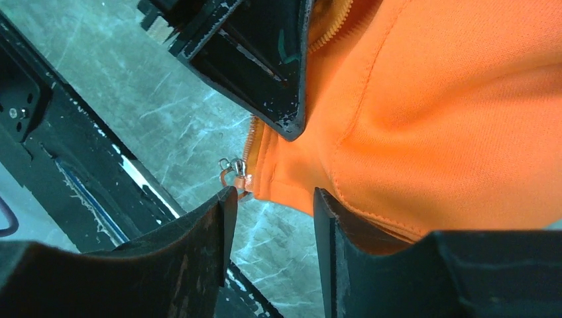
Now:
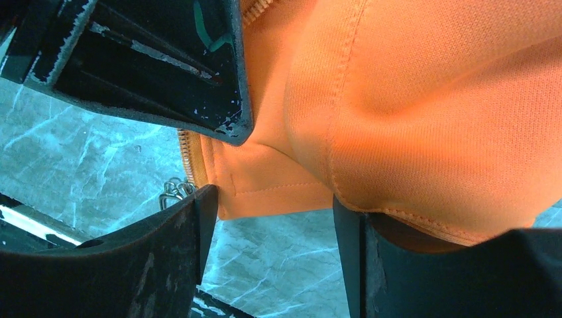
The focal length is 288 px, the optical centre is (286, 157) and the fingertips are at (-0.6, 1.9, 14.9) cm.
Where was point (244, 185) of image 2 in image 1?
[281, 175]
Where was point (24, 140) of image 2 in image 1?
[153, 114]
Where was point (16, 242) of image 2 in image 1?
[124, 185]
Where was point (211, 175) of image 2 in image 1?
[260, 160]
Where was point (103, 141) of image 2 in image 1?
[199, 125]
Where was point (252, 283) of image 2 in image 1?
[274, 269]
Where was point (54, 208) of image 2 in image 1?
[154, 166]
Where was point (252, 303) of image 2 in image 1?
[270, 287]
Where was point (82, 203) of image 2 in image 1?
[172, 167]
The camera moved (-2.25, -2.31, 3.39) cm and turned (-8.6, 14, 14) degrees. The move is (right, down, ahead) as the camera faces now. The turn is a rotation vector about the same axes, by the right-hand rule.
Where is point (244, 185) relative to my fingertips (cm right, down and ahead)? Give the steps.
Match in image 1: (281, 175)
Lens distortion: small
Corrected for the turn = (281, 175) rotated by (8.6, -14, -14) degrees = (209, 141)
Disparity in y = 141 - 185 = -44 px
Pixels from centre = 141 - 157 = -16 px
Depth = (focal length * move down - pixels from centre * move ahead) / disparity = (288 * (-2.31) - (-16) * 3.39) / (-44) = (-665.28 - (-54.24)) / (-44) = -611.04 / (-44) = 13.9 cm
Right of the camera = (x - centre x) * depth / focal length = (244 - 286) * 13.9 / 288 = -2.0 cm
Down from the camera = (y - centre y) * depth / focal length = (185 - 157) * 13.9 / 288 = 1.4 cm
Offset = (right, down, depth) - fingertips = (-2.0, 1.4, 13.9) - (-0.6, 1.9, 14.9) = (-1.4, -0.5, -1.0) cm
Between the fingers? maybe
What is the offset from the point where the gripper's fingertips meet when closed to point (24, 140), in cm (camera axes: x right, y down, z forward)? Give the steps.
Match in image 1: (153, 114)
Lens distortion: small
Corrected for the turn = (153, 114) rotated by (8.6, -14, -14) degrees = (35, 108)
Disparity in y = 108 - 140 = -32 px
Pixels from centre = 108 - 157 = -49 px
Depth = (focal length * move down - pixels from centre * move ahead) / disparity = (288 * (-2.31) - (-49) * 3.39) / (-32) = (-665.28 - (-166.11)) / (-32) = -499.17 / (-32) = 15.6 cm
Right of the camera ~ -14.4 cm
Down from the camera ~ -1.0 cm
Offset = (right, down, depth) - fingertips = (-14.4, -1.0, 15.6) - (-0.6, 1.9, 14.9) = (-13.8, -2.9, 0.7) cm
Between the fingers? no
